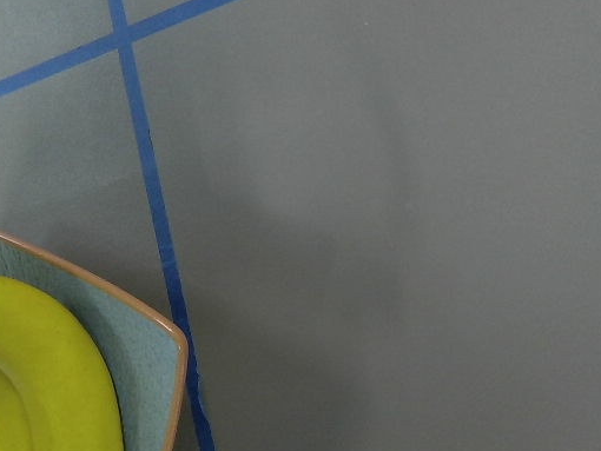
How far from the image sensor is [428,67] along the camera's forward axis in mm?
266

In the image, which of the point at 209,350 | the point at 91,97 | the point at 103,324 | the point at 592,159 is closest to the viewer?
the point at 592,159

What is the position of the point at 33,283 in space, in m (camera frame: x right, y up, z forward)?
(-0.140, -0.030, 0.289)

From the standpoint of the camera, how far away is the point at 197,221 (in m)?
0.314

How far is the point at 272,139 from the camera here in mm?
296

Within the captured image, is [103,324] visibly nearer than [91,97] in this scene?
Yes

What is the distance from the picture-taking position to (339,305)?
28.7 centimetres

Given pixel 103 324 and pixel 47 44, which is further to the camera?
pixel 47 44

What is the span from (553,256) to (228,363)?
0.180 m

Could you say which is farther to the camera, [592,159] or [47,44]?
[47,44]

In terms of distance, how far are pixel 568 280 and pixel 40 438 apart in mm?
260

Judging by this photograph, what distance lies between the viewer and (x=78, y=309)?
280 mm

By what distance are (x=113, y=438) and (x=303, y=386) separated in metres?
0.098

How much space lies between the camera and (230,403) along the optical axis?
12.27 inches

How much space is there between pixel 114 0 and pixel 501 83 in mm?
229

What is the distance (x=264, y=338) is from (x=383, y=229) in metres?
0.090

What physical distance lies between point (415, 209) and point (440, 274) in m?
0.035

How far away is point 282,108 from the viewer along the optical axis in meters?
0.293

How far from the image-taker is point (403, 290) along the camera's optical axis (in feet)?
0.905

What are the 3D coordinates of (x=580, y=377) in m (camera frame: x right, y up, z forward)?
(0.128, -0.069, 0.250)

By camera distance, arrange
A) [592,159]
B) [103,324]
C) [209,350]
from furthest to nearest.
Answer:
[209,350] > [103,324] > [592,159]

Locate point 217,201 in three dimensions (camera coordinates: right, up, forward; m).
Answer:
(-0.047, 0.013, 0.309)

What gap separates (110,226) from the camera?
334 millimetres
